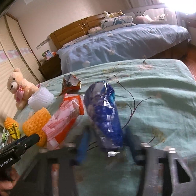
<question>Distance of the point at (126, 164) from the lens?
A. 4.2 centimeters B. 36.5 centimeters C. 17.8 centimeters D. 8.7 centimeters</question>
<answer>D.</answer>
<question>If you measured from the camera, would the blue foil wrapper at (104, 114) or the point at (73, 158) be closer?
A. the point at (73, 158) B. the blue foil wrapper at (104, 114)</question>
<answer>A.</answer>
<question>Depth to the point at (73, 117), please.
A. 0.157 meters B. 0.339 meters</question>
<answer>A.</answer>
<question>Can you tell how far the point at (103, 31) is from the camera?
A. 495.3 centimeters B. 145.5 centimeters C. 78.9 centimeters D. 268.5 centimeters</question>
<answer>B.</answer>
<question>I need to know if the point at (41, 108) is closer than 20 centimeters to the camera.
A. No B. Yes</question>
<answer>A.</answer>
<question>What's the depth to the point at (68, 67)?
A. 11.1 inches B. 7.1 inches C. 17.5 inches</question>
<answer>C.</answer>
